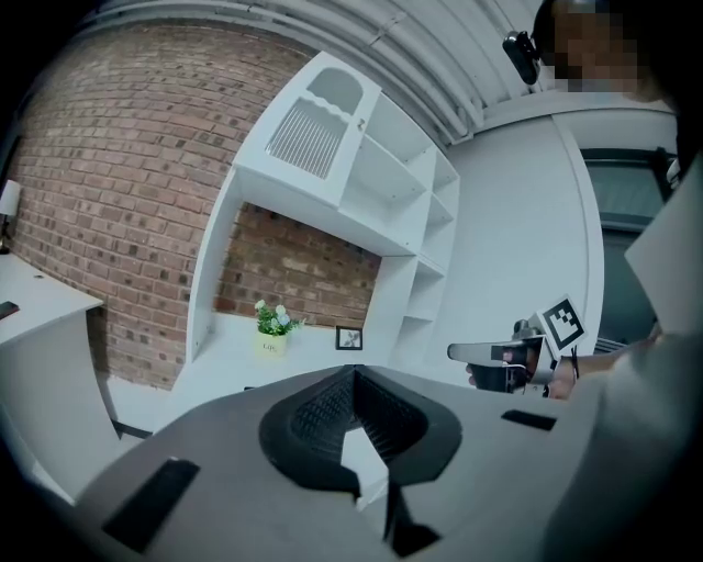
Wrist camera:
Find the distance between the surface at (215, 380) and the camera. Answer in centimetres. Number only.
30.1
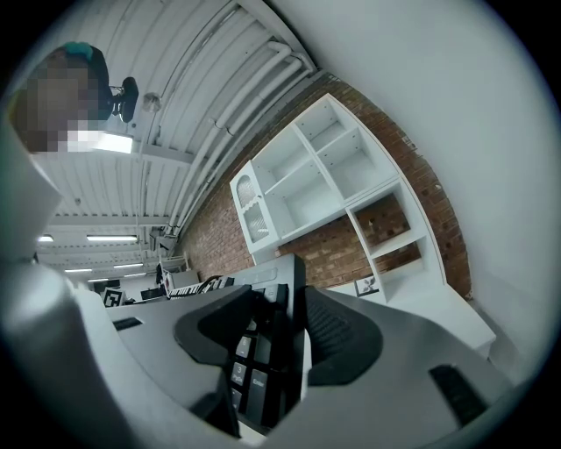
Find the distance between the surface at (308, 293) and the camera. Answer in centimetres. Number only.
8.8
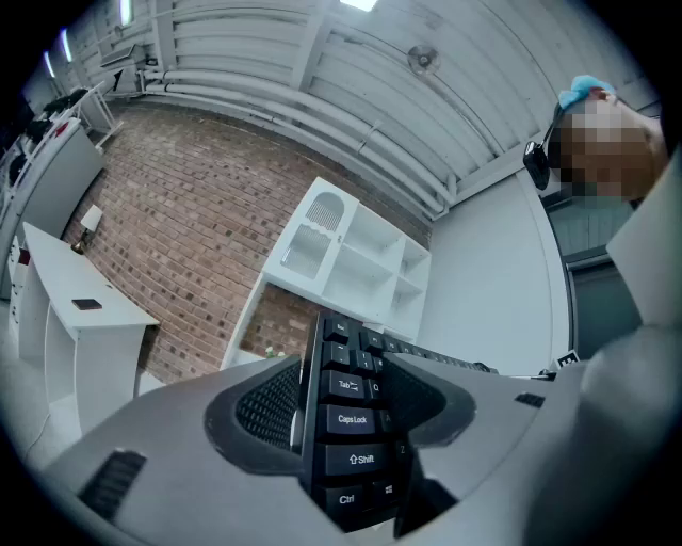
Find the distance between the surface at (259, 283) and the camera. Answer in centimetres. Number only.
68.4
